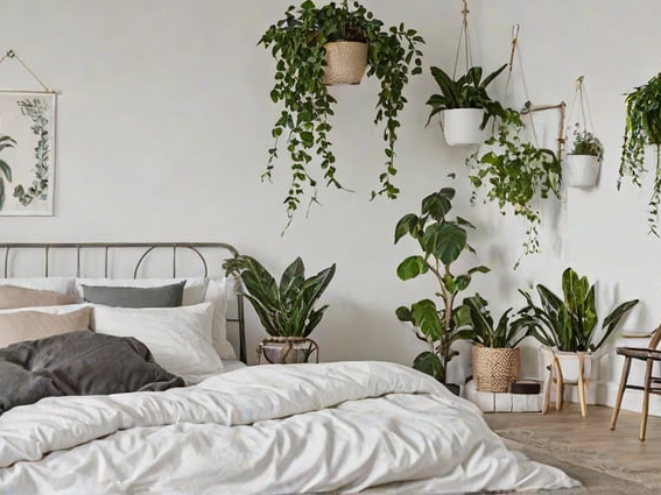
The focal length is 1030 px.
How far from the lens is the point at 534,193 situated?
6.38m

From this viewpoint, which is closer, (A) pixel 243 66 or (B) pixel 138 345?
(B) pixel 138 345

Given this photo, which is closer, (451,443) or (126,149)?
(451,443)

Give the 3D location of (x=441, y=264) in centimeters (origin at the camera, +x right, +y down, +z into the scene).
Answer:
(73, 12, 677)

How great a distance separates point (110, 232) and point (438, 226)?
1944mm

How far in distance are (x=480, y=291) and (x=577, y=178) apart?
1.17 m

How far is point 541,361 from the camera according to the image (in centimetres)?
638

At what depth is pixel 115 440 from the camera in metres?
3.30

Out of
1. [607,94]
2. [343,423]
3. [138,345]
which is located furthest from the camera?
[607,94]

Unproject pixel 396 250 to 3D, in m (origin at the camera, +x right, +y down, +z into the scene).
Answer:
(0.43, 0.02, 6.65)

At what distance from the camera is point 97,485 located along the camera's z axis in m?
3.18

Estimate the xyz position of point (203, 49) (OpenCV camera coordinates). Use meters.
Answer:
(-0.77, -1.20, 6.24)

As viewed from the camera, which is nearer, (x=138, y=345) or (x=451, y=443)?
(x=451, y=443)

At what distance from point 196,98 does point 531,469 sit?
3.43m

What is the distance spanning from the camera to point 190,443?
10.9ft

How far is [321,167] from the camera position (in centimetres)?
631

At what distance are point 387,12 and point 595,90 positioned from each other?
4.82 ft

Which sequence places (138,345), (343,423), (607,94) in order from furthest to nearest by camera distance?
1. (607,94)
2. (138,345)
3. (343,423)

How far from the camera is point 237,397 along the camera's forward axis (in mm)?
3636

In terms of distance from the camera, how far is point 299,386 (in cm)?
375

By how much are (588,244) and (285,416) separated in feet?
9.88

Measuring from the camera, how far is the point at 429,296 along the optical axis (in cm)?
673

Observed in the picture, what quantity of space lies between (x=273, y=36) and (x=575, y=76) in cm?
183
